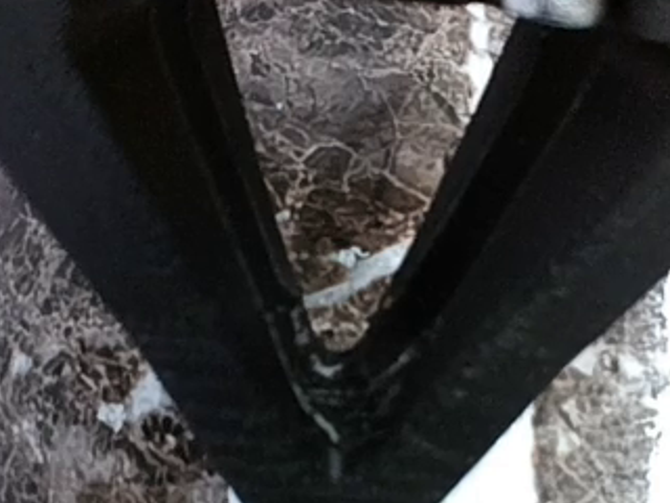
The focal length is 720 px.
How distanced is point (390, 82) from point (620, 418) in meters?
0.084

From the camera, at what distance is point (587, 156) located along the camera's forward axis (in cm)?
4.8

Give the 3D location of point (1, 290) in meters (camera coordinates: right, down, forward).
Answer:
(-0.073, 0.007, 0.145)

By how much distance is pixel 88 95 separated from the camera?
4.1cm

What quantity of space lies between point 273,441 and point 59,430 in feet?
0.279

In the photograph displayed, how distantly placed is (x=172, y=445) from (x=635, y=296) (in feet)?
0.326

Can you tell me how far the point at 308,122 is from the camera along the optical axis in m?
0.151

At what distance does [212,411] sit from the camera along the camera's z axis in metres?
0.063

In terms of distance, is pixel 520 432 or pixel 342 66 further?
pixel 342 66

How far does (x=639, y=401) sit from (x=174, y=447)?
0.087m

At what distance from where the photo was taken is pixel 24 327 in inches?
5.56

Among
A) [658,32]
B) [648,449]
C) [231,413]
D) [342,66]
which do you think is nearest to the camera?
[658,32]

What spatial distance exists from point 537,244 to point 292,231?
9.3cm

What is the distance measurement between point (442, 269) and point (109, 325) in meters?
0.090

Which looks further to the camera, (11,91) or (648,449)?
(648,449)

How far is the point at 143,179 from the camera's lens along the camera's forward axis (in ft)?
0.154

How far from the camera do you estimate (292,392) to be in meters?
0.065

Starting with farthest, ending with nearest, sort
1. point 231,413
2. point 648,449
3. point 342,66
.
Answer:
point 342,66
point 648,449
point 231,413

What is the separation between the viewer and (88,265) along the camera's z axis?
0.051 m

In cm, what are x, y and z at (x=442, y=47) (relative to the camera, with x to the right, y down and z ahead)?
(2.3, -4.6, 15.5)

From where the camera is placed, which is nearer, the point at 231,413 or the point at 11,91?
the point at 11,91

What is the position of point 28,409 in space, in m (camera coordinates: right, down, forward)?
(-0.063, 0.030, 0.134)

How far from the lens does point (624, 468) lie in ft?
0.385
